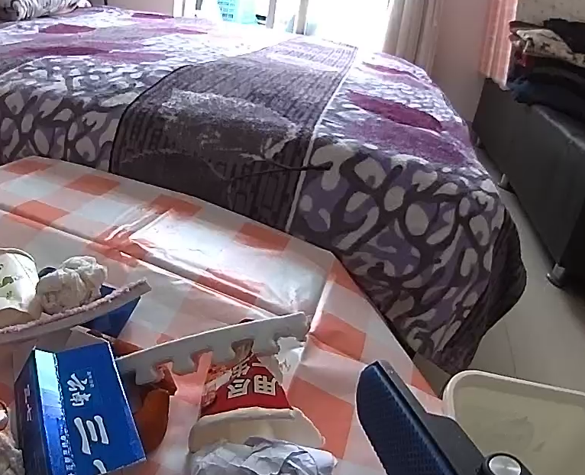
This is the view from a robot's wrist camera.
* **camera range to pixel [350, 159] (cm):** 59.5
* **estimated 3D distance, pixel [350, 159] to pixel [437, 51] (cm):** 206.6
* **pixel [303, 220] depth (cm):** 59.3
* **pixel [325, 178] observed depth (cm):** 59.1
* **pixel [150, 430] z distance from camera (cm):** 27.6
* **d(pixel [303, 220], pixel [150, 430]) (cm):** 36.4
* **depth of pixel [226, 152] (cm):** 59.8
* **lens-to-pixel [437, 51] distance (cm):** 231.3
